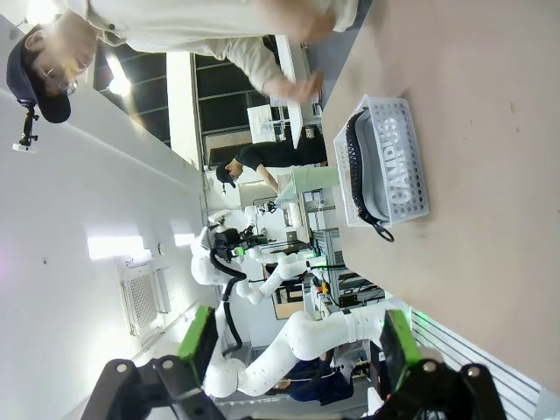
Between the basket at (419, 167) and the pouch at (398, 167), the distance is 5 cm.
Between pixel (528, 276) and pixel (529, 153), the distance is 15 cm.
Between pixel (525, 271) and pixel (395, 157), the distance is 27 cm.
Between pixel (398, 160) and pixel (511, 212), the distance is 22 cm.
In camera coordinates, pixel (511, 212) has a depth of 30 cm.
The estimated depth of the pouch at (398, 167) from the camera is 49 cm.
